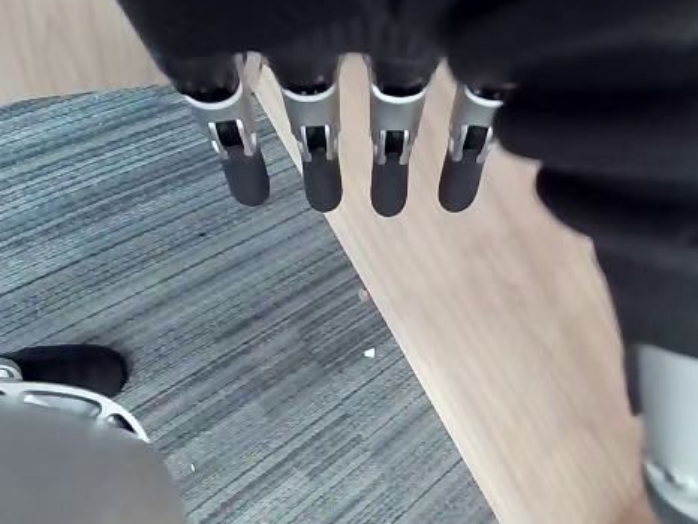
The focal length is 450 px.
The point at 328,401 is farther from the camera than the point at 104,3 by 180 millimeters.
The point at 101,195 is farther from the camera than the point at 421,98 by 437 millimeters.
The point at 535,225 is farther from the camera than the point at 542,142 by 635 millimeters.
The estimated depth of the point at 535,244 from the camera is 681 millimeters.
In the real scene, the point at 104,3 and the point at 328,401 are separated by 483 millimeters, point to point.
